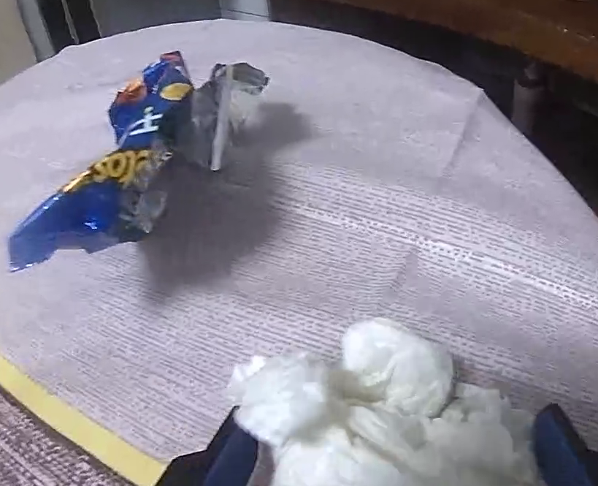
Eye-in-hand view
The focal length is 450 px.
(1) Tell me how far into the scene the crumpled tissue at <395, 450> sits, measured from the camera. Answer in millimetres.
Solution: 90 mm
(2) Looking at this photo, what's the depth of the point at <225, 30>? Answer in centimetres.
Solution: 33.9 cm
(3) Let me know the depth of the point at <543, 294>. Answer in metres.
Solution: 0.135 m
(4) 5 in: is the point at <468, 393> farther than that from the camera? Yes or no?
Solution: No
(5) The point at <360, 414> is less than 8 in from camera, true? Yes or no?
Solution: Yes
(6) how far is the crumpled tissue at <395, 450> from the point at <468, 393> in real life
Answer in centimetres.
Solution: 2.7 cm
